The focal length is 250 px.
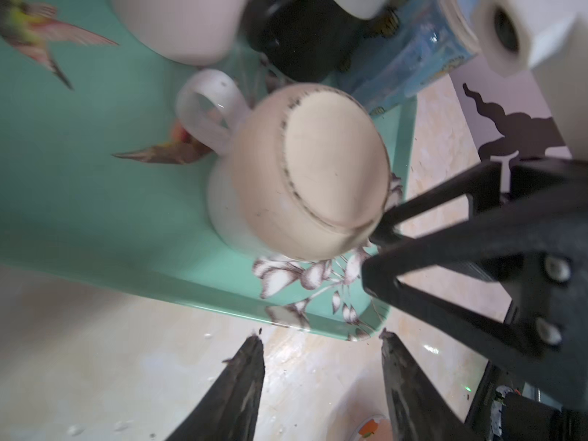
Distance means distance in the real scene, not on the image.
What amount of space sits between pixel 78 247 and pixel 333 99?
0.152 meters

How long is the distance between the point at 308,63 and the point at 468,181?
15.9 cm

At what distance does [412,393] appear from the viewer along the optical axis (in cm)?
6.8

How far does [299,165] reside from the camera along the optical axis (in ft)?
0.340

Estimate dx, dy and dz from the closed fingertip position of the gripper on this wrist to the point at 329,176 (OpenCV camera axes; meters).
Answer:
(0.007, -0.066, 0.015)

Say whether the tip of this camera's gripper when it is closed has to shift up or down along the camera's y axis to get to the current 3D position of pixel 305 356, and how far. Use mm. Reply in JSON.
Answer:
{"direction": "down", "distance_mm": 55}

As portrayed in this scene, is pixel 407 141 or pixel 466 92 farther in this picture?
pixel 466 92

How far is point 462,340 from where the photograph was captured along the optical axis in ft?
0.295

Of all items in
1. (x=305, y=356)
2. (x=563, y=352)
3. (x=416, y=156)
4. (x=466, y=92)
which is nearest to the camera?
(x=563, y=352)

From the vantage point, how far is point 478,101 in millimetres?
431

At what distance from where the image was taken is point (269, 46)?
0.196m

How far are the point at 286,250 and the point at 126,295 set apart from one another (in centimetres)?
10.3

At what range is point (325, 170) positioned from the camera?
0.111 m

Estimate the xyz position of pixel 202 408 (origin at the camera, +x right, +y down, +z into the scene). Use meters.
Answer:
(-0.022, 0.044, 0.066)

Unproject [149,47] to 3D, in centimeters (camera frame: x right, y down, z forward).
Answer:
(-9.4, -10.7, 16.8)

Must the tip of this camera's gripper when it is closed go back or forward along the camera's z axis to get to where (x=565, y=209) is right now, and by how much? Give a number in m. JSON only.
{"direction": "back", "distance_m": 0.033}

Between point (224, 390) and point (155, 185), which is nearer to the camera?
point (224, 390)

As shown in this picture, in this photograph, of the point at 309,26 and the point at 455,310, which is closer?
the point at 455,310

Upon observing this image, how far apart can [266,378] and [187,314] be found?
2.89 inches

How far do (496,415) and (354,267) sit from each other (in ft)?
0.937

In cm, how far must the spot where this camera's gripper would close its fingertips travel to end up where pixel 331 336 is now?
10.7

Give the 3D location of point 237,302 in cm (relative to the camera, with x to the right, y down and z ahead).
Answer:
(-3.6, 5.1, 17.2)

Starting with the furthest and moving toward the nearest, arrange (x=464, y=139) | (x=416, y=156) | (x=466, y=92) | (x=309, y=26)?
(x=466, y=92), (x=464, y=139), (x=416, y=156), (x=309, y=26)

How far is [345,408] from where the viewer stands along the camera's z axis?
0.216m

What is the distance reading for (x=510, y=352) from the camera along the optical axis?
81 millimetres

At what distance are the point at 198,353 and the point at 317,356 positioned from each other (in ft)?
0.308

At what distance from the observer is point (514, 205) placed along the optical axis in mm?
79
